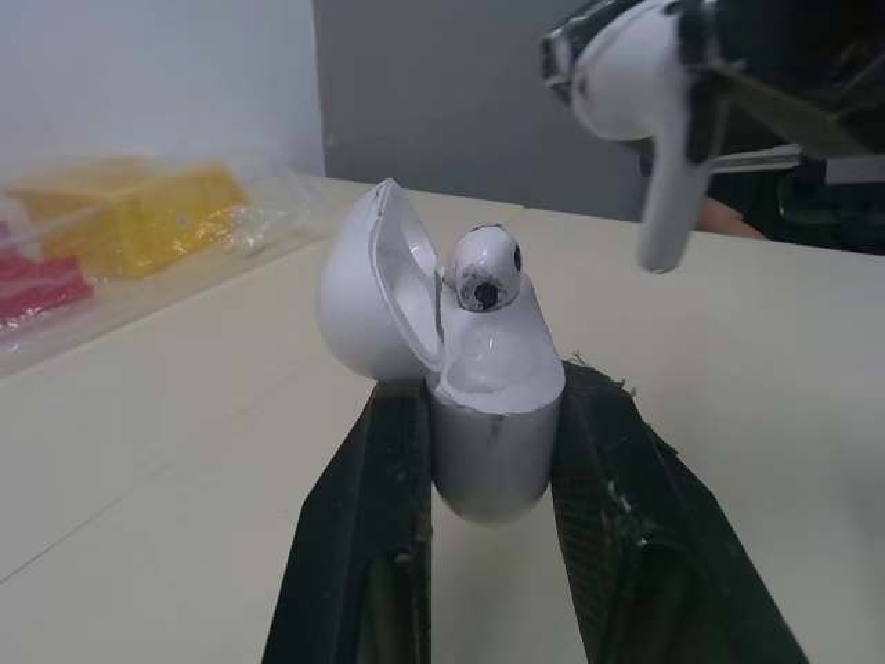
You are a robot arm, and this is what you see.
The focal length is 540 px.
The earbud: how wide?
1.2 cm
